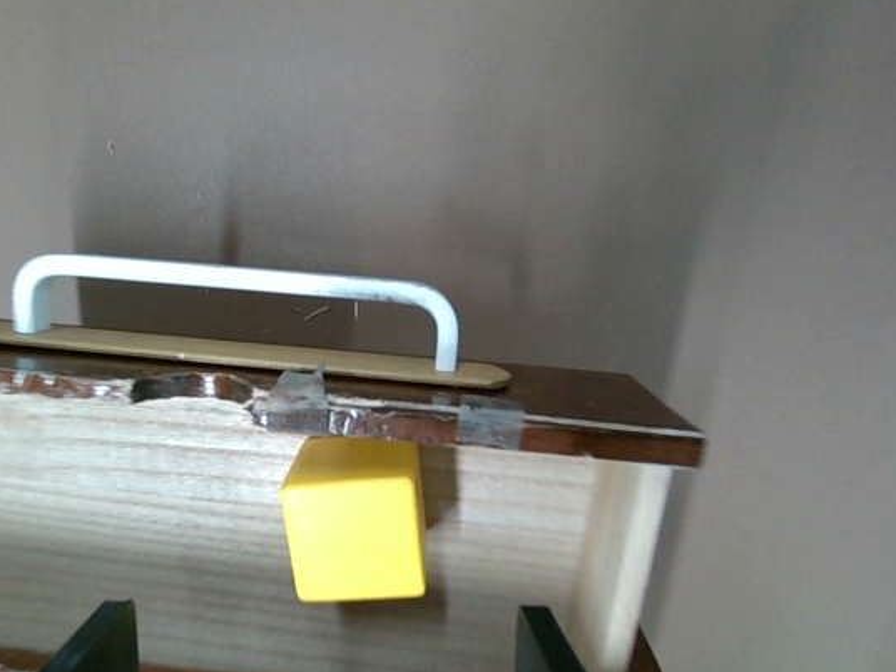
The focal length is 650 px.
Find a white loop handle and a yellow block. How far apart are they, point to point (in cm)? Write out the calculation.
White loop handle: pixel (30, 295), depth: about 24.2 cm
Yellow block: pixel (350, 490), depth: about 23.5 cm
Offset across the image: about 14.1 cm
Depth offset = 24.2 - 23.5 = 0.7 cm
Total distance = sqrt(offset across the image^2 + depth offset^2) = sqrt(14.1^2 + 0.7^2) = 14.1 cm
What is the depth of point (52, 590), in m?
0.32
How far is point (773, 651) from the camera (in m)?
0.43
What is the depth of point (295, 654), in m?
0.31
